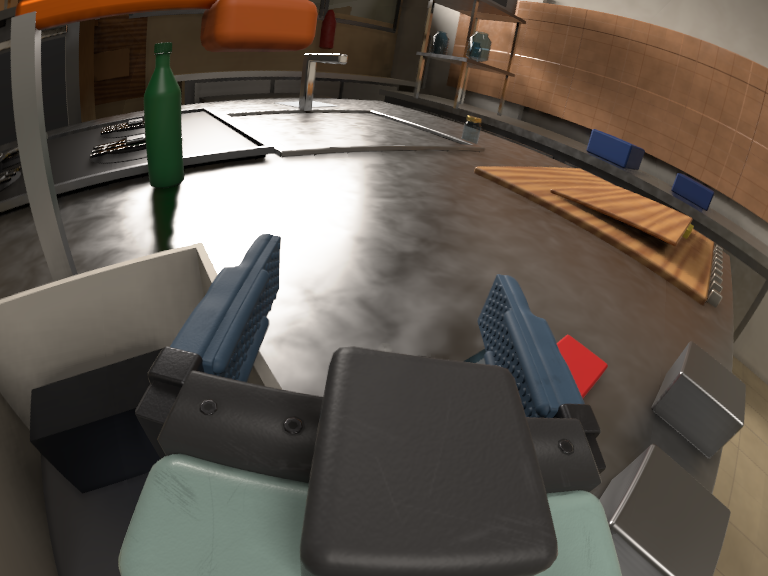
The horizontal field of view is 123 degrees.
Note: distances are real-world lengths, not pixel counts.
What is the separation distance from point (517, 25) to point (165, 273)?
357.8cm

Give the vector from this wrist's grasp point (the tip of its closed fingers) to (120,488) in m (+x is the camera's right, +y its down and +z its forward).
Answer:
(-0.175, 0.136, 0.007)

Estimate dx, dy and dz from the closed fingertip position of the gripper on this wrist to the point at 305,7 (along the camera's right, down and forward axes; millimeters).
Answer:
(-65, -226, 68)

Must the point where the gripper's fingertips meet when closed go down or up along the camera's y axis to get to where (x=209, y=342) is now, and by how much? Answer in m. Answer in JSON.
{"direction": "down", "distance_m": 0.018}

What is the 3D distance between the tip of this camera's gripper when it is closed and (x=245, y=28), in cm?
22.9

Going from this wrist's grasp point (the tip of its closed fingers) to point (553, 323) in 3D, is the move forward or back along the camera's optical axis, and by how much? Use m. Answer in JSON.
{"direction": "forward", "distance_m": 0.247}

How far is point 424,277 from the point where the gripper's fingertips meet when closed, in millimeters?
293

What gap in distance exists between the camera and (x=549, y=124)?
2.947m

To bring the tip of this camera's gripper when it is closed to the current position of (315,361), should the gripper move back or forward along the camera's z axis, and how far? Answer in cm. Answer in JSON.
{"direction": "forward", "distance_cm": 14.9}

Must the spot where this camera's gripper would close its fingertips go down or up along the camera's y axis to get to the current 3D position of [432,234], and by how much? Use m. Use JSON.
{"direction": "up", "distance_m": 0.081}

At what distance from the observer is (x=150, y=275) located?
180 mm

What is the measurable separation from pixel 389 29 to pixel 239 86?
2260 millimetres

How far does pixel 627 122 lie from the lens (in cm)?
225.1

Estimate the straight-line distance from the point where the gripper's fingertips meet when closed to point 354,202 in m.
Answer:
0.487

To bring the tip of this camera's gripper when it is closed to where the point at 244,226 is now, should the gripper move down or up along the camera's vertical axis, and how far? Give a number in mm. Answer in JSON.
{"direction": "up", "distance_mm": 87}

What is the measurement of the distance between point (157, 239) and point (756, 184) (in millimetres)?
3294

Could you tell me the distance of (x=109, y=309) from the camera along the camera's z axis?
17.1 centimetres

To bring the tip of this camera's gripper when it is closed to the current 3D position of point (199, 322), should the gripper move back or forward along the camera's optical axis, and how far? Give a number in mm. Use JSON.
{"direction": "back", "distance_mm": 64}

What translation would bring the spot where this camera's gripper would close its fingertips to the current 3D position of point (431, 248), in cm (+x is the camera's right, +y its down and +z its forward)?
(6.8, -5.4, 35.7)

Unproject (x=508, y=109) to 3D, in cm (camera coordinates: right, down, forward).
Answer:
(126.2, -180.9, 317.7)
